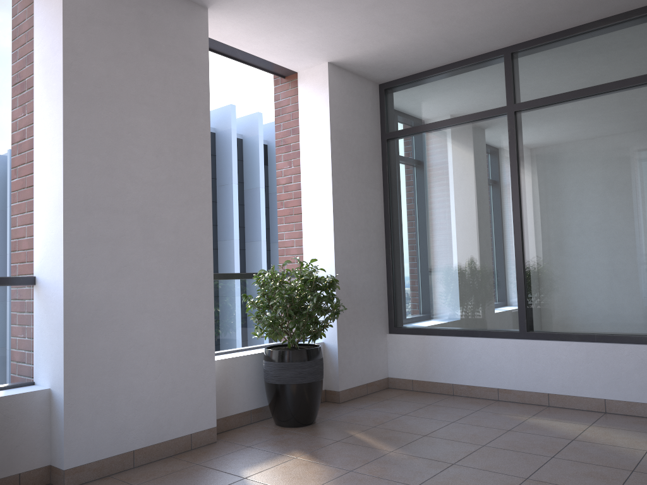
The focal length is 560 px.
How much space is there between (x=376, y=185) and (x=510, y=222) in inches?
51.0

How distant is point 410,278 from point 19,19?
3.61 m

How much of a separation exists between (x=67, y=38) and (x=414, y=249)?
3.29 m

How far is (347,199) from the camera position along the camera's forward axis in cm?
492

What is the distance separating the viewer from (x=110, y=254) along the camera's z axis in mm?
3148

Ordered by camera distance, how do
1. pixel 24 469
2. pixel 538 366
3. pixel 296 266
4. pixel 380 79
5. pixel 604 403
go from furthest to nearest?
pixel 380 79 → pixel 296 266 → pixel 538 366 → pixel 604 403 → pixel 24 469

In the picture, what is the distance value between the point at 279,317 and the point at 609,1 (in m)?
3.18

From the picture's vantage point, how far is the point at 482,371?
465 cm

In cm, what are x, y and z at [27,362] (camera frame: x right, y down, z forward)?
(-164, 67, 310)

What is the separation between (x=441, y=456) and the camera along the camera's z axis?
3.19 m

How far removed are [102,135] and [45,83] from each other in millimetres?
419

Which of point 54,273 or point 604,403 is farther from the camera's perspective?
point 604,403

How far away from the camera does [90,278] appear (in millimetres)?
3050

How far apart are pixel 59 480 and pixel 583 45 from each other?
4.54 m

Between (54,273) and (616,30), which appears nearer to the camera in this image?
(54,273)

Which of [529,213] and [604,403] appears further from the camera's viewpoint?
[529,213]

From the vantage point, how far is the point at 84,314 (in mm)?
3010

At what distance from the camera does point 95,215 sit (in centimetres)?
310

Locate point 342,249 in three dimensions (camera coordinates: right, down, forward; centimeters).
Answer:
(16, 6, 481)

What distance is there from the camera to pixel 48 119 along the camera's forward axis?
3.10m

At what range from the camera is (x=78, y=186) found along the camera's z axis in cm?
303

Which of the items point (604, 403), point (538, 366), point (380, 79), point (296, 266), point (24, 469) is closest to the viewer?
point (24, 469)

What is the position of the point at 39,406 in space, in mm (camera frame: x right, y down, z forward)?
(-1492, 861, 2943)
